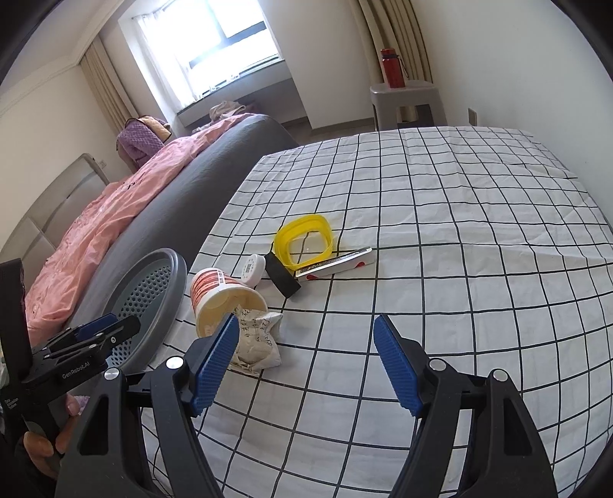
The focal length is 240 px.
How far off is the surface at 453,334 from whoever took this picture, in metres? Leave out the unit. 0.164
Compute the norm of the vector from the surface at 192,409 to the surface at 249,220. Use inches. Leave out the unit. 13.6
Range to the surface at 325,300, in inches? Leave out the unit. 9.2
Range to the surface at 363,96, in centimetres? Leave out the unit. 153.4
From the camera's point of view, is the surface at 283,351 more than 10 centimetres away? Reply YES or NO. YES
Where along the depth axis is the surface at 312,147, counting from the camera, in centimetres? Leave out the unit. 51.8
